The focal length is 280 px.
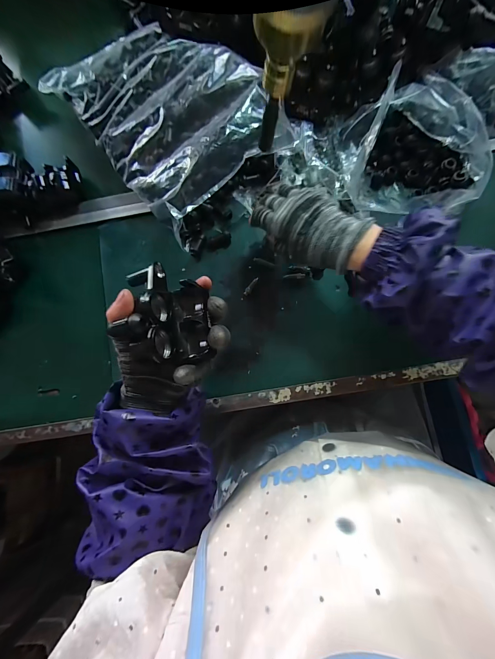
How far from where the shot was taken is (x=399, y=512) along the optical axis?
0.195m

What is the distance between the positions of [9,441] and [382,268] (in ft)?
1.626

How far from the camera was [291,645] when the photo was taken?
0.157 metres

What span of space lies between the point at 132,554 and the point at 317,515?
158mm

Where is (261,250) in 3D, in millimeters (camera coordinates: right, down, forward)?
(18, -106, 381)

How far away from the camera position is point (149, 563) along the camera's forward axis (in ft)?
0.765

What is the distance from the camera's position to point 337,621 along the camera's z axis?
160mm

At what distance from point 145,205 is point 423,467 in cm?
41.7

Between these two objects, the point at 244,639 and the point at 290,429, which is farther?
the point at 290,429

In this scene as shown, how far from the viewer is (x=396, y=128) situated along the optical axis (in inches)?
14.58

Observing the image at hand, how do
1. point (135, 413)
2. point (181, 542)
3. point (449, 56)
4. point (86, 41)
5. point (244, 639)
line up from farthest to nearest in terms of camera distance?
point (86, 41) → point (449, 56) → point (181, 542) → point (135, 413) → point (244, 639)

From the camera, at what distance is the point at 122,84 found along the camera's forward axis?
0.355 meters

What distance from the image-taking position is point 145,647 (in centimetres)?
17.6

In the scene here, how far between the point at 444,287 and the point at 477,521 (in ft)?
0.537

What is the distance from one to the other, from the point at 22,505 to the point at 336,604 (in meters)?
1.258

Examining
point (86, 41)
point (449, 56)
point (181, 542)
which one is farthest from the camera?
point (86, 41)

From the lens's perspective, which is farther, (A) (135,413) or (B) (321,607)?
(A) (135,413)

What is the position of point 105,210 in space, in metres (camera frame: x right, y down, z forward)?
(-0.202, -0.170, 0.402)

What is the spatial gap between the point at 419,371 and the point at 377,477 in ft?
0.592

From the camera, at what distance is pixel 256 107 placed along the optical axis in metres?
0.310

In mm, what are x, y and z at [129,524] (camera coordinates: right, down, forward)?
(-98, 163, 235)

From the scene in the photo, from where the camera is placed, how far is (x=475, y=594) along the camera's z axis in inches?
5.62
